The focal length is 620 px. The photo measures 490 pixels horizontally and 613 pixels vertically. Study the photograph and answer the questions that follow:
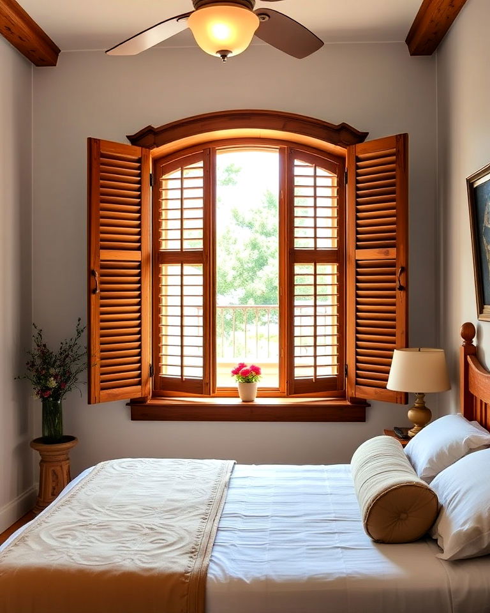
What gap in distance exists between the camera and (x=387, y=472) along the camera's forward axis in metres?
2.37

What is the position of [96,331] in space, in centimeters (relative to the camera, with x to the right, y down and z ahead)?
(-95, 16, 396)

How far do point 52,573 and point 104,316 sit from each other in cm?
223

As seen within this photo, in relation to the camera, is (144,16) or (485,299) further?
(144,16)

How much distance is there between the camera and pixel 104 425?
4277 mm

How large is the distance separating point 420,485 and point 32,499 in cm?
301

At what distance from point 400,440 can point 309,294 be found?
3.88ft

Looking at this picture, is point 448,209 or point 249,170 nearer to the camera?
point 448,209

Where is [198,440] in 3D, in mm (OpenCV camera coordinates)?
(-317, 915, 4227)

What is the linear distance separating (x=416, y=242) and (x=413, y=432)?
4.21ft

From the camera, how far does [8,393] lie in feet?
12.9

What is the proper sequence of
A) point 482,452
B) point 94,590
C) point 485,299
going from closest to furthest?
point 94,590 → point 482,452 → point 485,299

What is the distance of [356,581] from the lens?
190cm

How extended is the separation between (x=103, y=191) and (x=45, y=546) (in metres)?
2.45

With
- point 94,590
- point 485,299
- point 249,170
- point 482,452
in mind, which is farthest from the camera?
point 249,170

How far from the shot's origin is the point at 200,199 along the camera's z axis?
432 centimetres

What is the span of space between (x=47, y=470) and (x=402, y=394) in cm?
230

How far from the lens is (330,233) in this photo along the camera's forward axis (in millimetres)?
4371

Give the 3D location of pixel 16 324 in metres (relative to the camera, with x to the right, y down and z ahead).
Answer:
(-1.50, 0.12, 4.07)

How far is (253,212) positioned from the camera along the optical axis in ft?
22.4

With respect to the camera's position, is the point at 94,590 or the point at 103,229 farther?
the point at 103,229

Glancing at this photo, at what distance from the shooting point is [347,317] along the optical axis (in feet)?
13.5

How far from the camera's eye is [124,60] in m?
4.23
